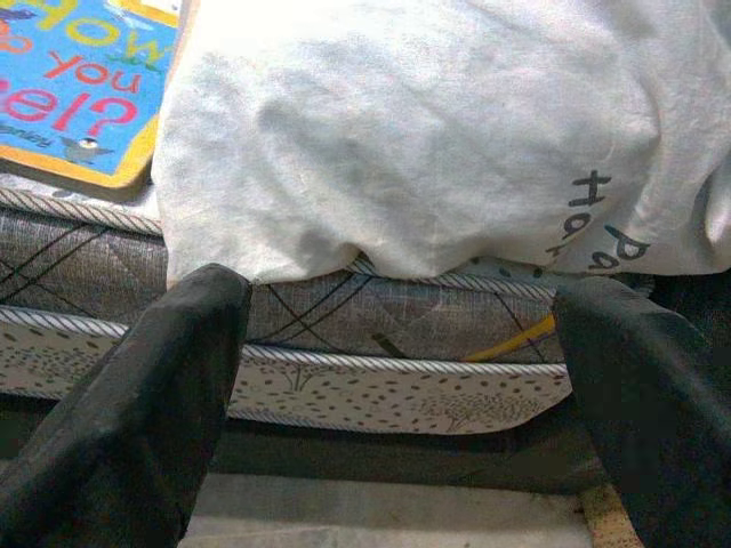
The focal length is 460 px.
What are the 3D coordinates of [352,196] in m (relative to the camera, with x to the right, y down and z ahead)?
(-0.008, -0.035, 0.220)

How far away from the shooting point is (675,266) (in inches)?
9.98

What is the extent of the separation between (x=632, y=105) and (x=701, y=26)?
0.040 meters

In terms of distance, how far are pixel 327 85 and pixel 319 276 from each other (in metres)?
0.099

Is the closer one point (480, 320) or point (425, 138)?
point (425, 138)

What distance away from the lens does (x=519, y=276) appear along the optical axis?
27.6 centimetres

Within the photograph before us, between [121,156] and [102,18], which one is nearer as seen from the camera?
[121,156]

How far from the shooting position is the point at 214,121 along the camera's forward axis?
0.215 m

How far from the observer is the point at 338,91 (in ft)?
0.666

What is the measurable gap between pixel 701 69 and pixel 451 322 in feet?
0.568

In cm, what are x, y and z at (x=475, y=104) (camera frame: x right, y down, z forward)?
(4.6, -7.2, 20.1)

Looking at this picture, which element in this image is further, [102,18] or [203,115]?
[102,18]

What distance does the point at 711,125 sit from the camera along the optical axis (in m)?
0.209

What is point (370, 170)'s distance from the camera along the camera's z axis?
214 mm

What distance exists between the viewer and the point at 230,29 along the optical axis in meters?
0.210

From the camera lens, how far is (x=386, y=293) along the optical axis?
267 mm

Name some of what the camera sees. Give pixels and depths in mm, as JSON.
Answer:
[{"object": "book", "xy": [80, 80], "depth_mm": 287}, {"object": "white pillow", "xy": [434, 127], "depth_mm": 204}]

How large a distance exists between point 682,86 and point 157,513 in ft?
0.804
